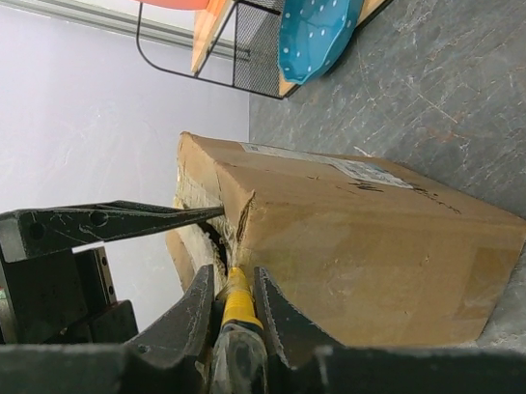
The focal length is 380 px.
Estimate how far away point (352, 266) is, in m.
0.210
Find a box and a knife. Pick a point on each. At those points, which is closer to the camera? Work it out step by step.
Box: pixel (370, 250), depth ~ 21.0 cm
Knife: pixel (237, 313), depth ~ 9.8 cm
Comparison: 9.8 < 21.0
Closer: knife
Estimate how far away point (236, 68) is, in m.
0.902
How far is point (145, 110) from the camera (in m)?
0.805
